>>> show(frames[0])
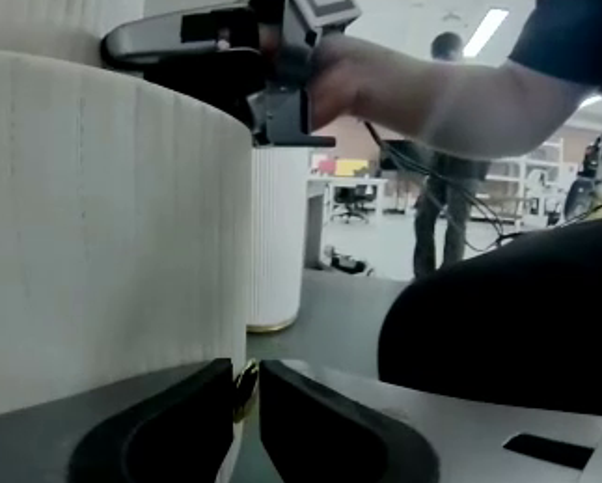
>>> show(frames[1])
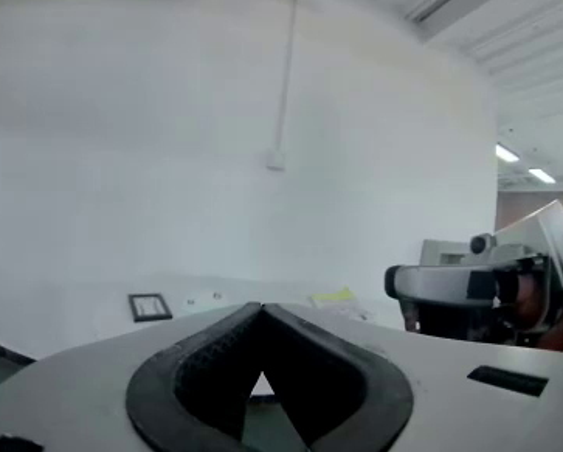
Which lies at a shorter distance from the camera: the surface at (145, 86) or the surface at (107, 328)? The surface at (107, 328) is closer.
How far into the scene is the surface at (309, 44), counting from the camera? Looks like 101.8 centimetres.
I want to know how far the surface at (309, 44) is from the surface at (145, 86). Roughly 86.4 centimetres.
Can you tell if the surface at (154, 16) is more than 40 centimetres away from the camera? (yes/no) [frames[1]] Yes
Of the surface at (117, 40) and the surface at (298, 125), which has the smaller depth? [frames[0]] Should be the surface at (117, 40).
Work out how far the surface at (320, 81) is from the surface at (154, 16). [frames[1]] ~91.3 centimetres
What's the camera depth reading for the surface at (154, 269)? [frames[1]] That's 94.6 centimetres.
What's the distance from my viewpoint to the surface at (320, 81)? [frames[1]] 106.1 centimetres, roughly.
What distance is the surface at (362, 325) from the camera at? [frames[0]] Somewhere near 91.9 centimetres.
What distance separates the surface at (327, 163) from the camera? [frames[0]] Close to 435.4 centimetres.
